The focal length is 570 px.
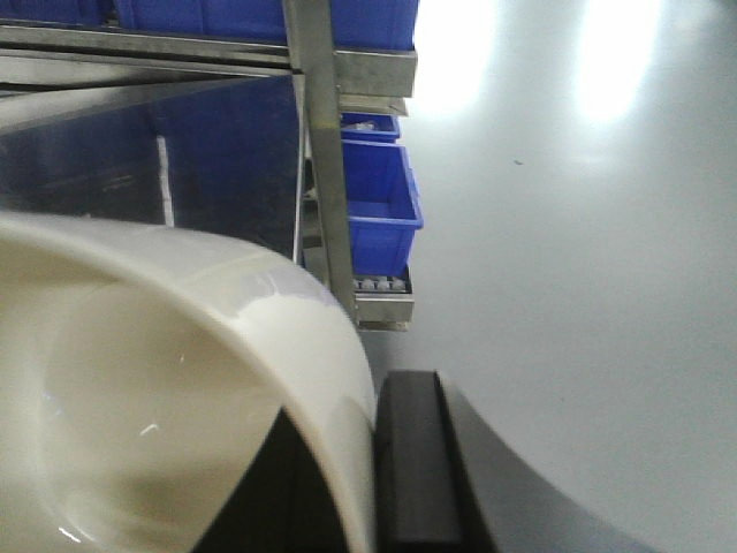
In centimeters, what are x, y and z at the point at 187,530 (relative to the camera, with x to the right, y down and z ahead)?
(-4.7, 7.1, 14.9)

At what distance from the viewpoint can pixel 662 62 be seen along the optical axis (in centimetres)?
252.3

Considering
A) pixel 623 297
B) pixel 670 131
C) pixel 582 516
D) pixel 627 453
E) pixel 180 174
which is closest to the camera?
pixel 582 516

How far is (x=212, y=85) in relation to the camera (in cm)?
78.9

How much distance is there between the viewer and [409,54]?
34.72 inches

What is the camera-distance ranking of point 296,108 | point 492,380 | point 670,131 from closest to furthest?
point 296,108 → point 492,380 → point 670,131

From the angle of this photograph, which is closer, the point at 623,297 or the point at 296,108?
the point at 296,108

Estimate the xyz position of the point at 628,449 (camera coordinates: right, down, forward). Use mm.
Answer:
(530, 393, 1166)

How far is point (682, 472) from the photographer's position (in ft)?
3.686

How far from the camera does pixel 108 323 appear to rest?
0.490 ft

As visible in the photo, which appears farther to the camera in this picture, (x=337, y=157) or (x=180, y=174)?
(x=337, y=157)

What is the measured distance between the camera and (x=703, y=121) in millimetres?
2124

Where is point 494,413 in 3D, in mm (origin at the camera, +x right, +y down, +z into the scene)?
(280, 344, 1256)

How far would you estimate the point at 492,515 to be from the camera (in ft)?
0.227

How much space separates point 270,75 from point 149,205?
1.130 ft

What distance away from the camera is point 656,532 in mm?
1043

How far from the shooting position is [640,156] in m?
1.971

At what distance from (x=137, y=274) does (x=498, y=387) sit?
4.250ft

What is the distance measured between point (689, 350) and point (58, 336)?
4.822 feet

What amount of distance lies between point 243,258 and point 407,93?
2.740 feet

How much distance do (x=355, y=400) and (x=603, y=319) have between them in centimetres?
146.4

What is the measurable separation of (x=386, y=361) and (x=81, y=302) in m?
1.246

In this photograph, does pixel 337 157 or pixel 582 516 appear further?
pixel 337 157
